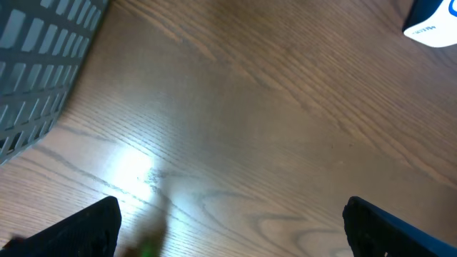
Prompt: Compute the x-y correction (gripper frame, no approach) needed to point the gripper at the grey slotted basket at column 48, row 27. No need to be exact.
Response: 6 inches to the left, 3 inches up

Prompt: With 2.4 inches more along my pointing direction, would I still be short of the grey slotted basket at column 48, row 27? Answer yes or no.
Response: Yes

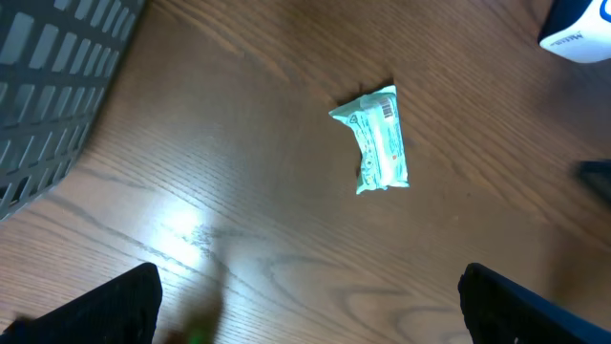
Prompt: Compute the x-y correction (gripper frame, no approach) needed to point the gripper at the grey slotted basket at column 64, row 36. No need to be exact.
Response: 6 inches to the left, 3 inches up

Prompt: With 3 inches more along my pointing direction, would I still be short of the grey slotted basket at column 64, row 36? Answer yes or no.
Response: Yes

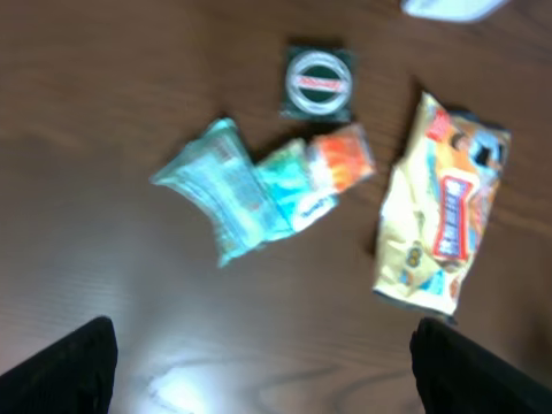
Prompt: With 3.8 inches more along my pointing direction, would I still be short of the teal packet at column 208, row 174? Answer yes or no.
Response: Yes

